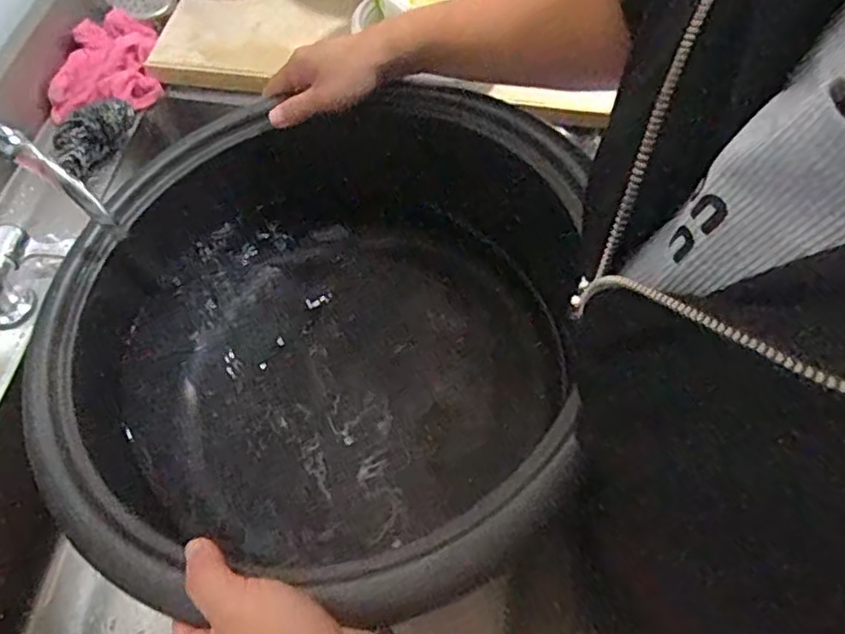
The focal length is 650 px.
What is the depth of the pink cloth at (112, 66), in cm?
63.5
